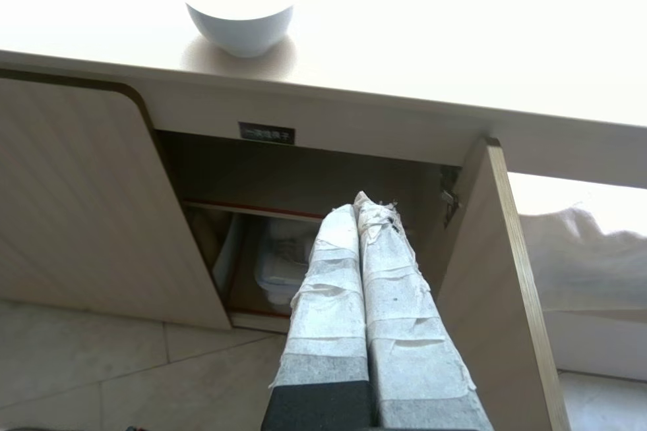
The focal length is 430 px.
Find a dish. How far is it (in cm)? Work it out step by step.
Location: (242, 23)
Endpoints: (198, 28), (287, 28)
Span in pixels = 287 − 198 = 89 px
Physical span ≈ 8.5 cm
Depth = focal length × physical span ÷ span in pixels = 430 × 8.5 ÷ 89 = 41.1 cm
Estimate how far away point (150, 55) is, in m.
0.430
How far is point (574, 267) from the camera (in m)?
0.806
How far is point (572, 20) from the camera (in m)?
0.503
